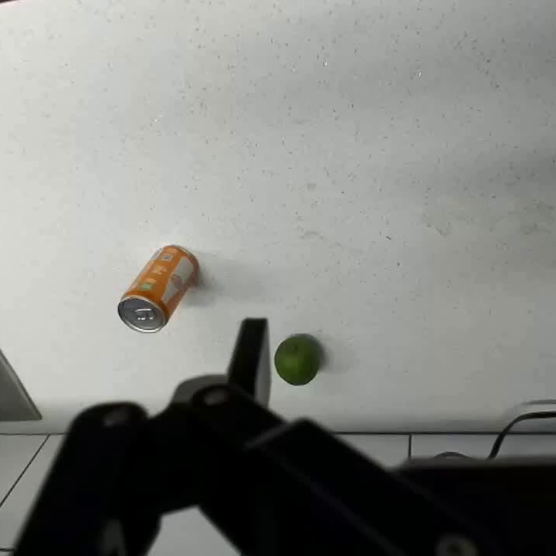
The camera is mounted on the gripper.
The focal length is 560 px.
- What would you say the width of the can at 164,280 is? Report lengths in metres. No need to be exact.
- 0.05 metres
